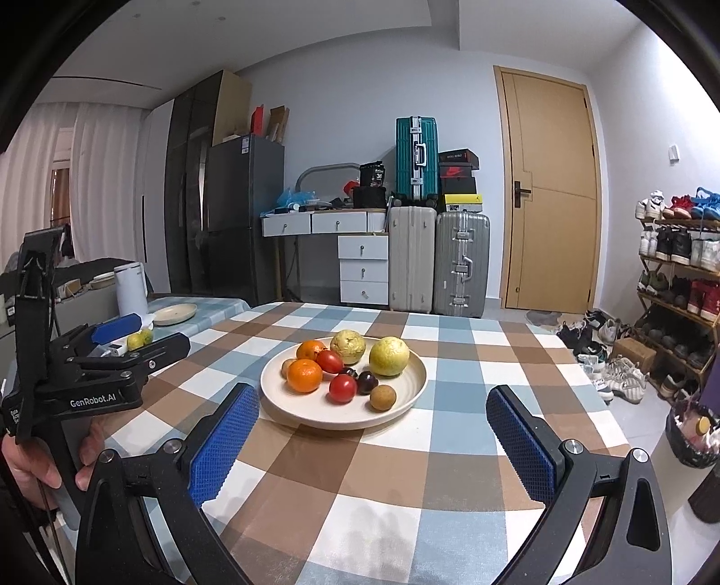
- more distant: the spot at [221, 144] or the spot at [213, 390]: the spot at [221, 144]
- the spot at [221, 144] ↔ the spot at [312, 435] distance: 2.5 meters
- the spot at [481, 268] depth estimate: 1.7 meters
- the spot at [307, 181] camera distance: 2.2 meters
